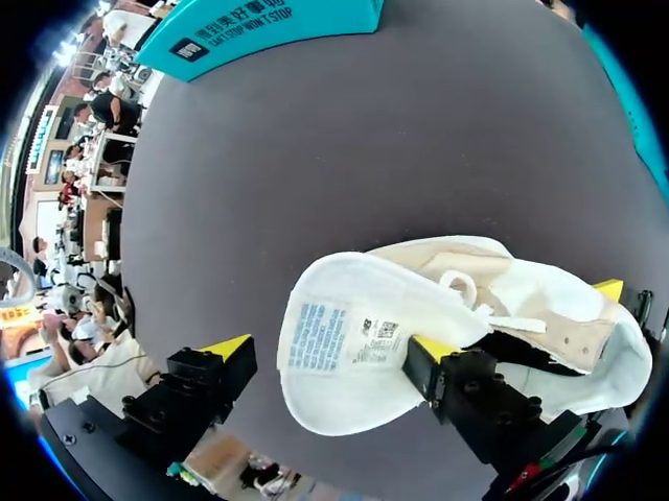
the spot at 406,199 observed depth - 16 cm
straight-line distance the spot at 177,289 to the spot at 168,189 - 16 cm
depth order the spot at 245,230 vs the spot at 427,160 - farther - The spot at 245,230
